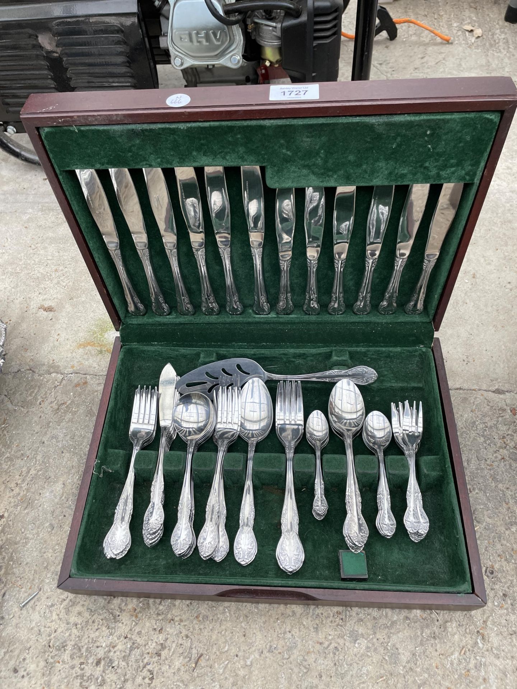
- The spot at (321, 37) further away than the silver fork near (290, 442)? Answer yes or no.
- yes
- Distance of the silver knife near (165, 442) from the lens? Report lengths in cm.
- 65.4 cm, roughly.
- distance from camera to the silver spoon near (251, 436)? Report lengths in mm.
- It's roughly 654 mm from the lens.
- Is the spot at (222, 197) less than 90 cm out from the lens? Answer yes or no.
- yes
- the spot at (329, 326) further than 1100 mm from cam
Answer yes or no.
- no
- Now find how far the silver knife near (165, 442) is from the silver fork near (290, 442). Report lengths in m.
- It comes to 0.131 m.
